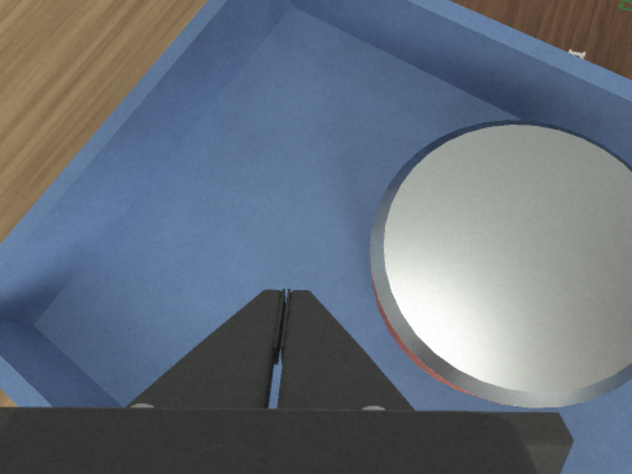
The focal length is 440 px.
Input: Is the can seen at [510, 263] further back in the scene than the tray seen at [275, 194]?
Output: No.
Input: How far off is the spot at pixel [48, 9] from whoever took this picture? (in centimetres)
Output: Roughly 22.8cm.
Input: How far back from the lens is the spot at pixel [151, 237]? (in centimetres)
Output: Roughly 18.0cm.
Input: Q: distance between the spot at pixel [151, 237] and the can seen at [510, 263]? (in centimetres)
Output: Roughly 13.3cm.
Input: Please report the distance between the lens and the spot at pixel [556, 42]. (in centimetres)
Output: Roughly 18.3cm.
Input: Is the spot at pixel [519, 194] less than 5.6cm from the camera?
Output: No.
